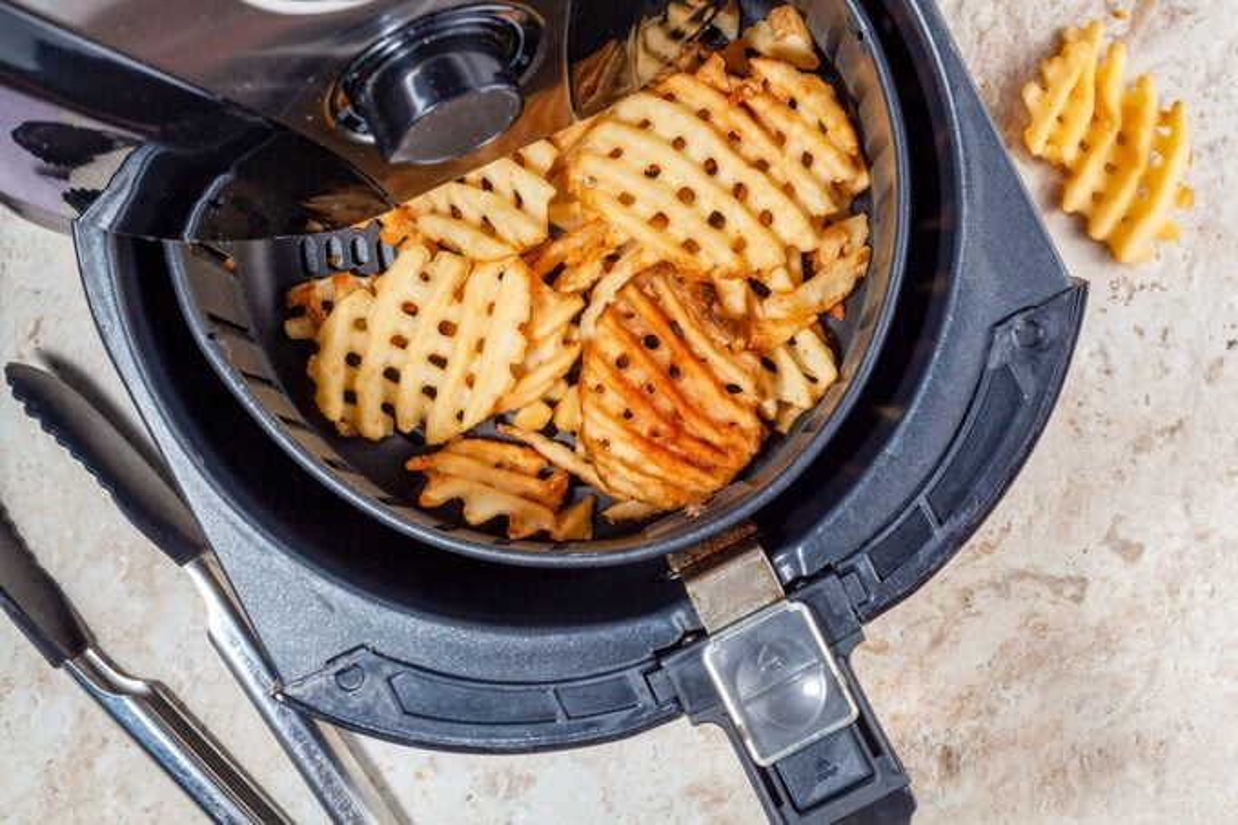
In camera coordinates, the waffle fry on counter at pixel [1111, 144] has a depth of 0.64 m.
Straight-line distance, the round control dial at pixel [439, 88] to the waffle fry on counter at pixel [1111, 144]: 0.27 m.
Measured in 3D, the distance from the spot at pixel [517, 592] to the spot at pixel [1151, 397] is 0.23 m.
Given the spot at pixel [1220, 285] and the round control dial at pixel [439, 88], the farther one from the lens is the spot at pixel [1220, 285].
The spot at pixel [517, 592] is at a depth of 0.60 m.
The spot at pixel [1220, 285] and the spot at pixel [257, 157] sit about 0.35 m from each other.
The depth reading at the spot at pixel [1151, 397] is 0.67 m.
